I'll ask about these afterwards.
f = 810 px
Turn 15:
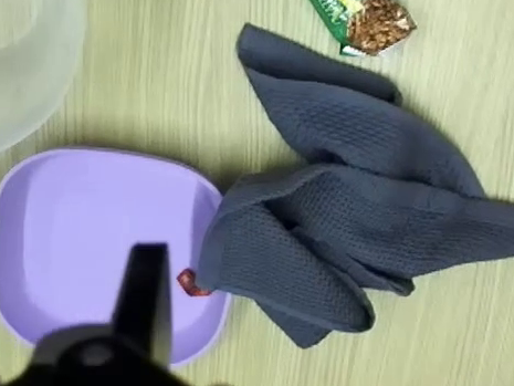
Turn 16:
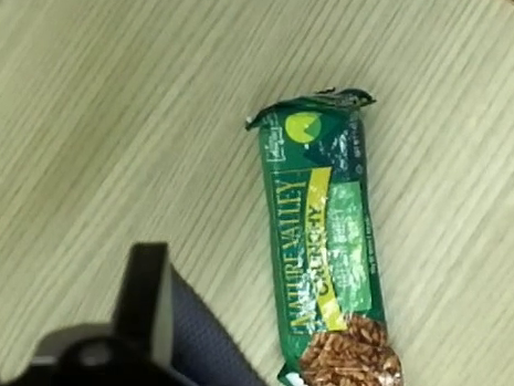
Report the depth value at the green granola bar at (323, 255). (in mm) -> 329
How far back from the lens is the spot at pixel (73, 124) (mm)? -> 348
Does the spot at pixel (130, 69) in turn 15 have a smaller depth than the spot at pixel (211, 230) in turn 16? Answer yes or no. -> No.
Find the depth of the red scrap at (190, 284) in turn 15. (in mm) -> 635
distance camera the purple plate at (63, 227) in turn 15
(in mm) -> 627
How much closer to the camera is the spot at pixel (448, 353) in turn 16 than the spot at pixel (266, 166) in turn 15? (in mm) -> 251
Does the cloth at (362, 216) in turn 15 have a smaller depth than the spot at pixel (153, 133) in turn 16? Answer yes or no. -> No.
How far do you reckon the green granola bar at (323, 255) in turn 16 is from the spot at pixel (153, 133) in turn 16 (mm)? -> 90
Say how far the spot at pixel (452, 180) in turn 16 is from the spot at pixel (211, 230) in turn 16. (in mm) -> 105
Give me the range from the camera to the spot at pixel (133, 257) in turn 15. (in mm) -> 150
